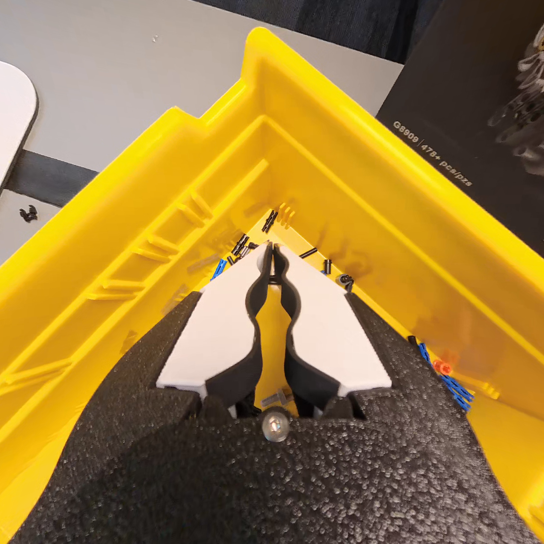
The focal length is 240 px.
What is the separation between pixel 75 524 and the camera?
40 millimetres

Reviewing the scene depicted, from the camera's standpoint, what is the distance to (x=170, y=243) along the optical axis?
10.7cm

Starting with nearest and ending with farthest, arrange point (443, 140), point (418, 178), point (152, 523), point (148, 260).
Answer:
point (152, 523)
point (418, 178)
point (148, 260)
point (443, 140)

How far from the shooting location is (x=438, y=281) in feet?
0.31

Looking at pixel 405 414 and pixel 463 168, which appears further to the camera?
pixel 463 168

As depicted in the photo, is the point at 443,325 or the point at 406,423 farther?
the point at 443,325

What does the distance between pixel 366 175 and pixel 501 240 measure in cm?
4.1

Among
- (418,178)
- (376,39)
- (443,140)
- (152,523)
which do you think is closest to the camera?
(152,523)

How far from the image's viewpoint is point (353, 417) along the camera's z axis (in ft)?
0.19

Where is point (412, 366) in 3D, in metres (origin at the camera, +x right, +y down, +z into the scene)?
(0.040, 0.027, 0.068)

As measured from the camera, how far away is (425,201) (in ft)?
0.23

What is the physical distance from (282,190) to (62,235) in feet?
0.32

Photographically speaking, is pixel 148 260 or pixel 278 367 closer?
pixel 148 260

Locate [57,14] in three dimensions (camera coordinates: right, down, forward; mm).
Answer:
(-160, -191, 181)

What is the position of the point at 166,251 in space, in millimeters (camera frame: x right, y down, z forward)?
(-47, -9, 109)

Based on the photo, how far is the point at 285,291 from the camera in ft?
0.35

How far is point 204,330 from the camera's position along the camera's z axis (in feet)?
0.26

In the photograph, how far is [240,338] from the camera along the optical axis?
77 millimetres

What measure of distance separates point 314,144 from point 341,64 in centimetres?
14.7

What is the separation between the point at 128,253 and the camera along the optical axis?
0.297 feet

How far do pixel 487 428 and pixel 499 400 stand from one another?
1.7 centimetres

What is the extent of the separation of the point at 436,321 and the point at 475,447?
8.2cm

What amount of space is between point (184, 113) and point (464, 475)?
11.0cm
